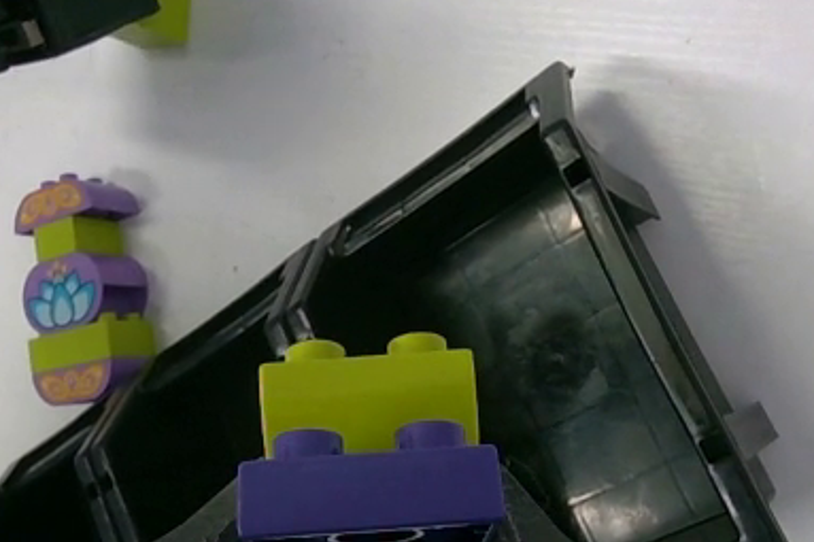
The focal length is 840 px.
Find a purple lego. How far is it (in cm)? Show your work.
Position in the image: (402, 519)
Endpoints: (238, 519), (503, 500)
Apparent size = sqrt((503 - 238)**2 + (519 - 500)**2) = 266 px
Physical size ~ 3.3 cm
Distance from the camera = focal length * physical size / apparent size = 840 * 3.3 / 266 = 10.4 cm
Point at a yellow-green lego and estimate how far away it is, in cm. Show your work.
Position in the image: (326, 390)
Endpoints: (260, 401), (474, 387)
Apparent size = sqrt((474 - 260)**2 + (401 - 387)**2) = 214 px
Physical size ~ 3.1 cm
Distance from the camera = focal length * physical size / apparent size = 840 * 3.1 / 214 = 12.2 cm
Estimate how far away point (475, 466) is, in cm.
10.4
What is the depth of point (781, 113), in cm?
28.6
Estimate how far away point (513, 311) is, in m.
0.338
